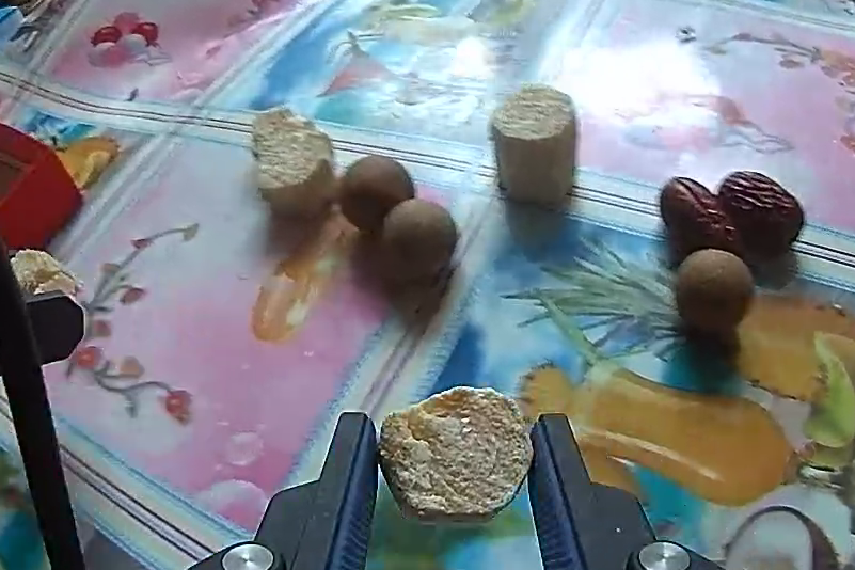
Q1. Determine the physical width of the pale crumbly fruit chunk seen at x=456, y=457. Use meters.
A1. 0.027 meters

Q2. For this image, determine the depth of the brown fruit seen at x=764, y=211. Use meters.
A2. 0.170 meters

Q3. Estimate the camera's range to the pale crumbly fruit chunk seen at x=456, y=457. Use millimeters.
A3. 116 millimeters

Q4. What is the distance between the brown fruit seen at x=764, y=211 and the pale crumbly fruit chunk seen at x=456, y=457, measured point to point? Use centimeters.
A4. 11.6 centimeters

